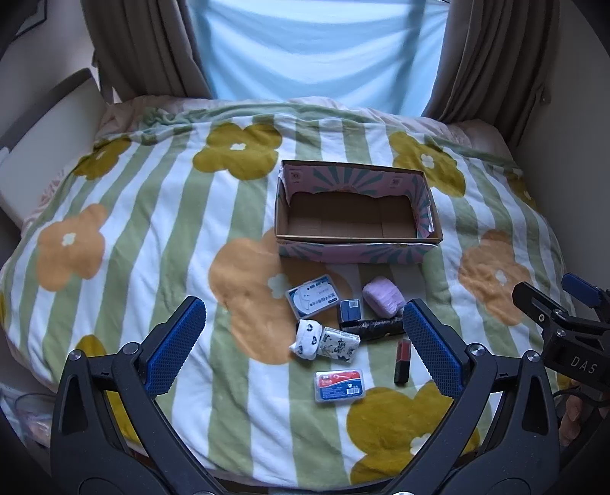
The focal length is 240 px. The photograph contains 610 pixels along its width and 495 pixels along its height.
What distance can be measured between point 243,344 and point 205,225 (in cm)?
27.7

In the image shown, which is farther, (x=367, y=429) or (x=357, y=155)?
(x=357, y=155)

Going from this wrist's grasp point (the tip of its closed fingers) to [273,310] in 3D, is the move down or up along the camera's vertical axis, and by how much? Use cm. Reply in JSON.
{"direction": "down", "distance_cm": 8.1}

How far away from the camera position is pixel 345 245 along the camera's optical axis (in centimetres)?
40.8

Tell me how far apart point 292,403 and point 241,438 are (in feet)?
0.40

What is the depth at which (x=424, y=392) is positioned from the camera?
349 millimetres

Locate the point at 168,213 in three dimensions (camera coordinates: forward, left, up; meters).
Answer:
(0.516, 0.338, 0.090)

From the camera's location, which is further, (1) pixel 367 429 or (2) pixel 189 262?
(2) pixel 189 262

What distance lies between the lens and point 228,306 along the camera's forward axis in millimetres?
429

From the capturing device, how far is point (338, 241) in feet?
1.32

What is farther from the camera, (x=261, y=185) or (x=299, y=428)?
(x=261, y=185)

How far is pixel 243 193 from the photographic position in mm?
548

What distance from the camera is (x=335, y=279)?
18.22 inches

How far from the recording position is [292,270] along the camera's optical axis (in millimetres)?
470

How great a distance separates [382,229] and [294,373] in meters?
0.35

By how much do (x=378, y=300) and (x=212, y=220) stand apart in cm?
39.7

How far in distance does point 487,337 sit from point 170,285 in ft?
2.39

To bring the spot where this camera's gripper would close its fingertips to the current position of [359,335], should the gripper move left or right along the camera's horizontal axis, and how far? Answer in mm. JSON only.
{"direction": "right", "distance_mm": 103}

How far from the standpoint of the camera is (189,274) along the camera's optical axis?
454mm

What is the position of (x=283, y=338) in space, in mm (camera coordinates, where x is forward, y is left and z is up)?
(409, 37, -164)

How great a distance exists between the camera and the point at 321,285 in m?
0.44

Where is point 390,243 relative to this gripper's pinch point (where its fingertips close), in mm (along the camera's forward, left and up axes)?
(264, -155, 44)

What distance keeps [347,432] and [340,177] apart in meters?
0.52

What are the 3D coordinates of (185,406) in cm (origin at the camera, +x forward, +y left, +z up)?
(32.7, 22.3, -29.8)

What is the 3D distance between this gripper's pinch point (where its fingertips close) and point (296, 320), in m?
0.31
